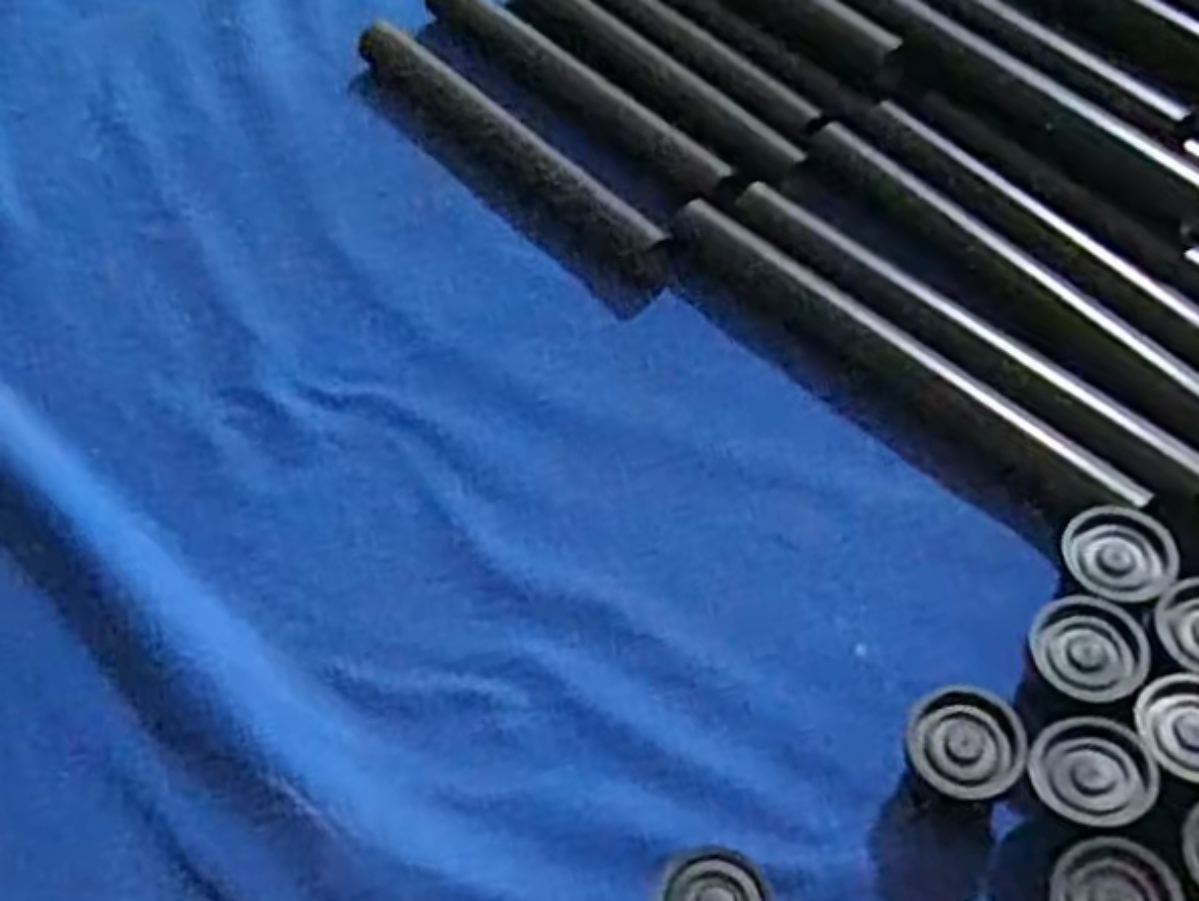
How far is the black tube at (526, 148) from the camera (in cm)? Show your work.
Edge pixels: (362, 35), (665, 271)
Actual size ≈ 18.2 cm
Apparent size = √((665 - 362)² + (271 - 35)²) = 384 px
Focal length ≈ 1260 px
Distance from the camera = focal length × actual size / apparent size = 1260 × 18.2 / 384 = 59.7 cm
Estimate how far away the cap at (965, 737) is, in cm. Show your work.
Edge pixels: (903, 745), (1028, 745)
Actual size ≈ 4.0 cm
Apparent size = 1028 - 903 = 125 px
Distance from the camera = focal length × actual size / apparent size = 1260 × 4.0 / 125 = 40.3 cm
